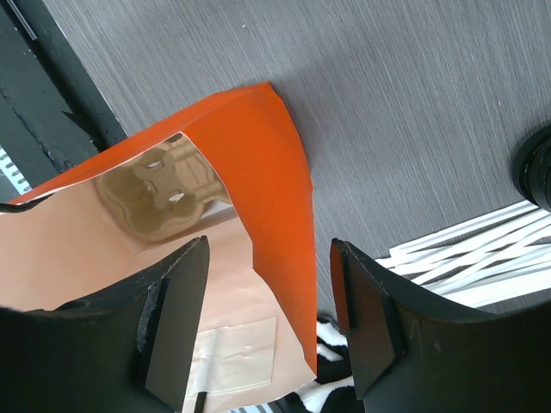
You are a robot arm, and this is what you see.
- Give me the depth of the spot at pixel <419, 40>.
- 322 mm.
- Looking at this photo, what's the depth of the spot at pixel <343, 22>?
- 322 mm.
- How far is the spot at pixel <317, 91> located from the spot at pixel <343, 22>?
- 67 mm.
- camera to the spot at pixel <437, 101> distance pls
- 340 mm.
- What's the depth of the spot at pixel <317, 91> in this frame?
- 347 mm.
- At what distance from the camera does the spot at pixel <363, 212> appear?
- 391 mm.
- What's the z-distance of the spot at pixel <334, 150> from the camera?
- 368 mm.
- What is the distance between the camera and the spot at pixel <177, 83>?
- 356 mm.
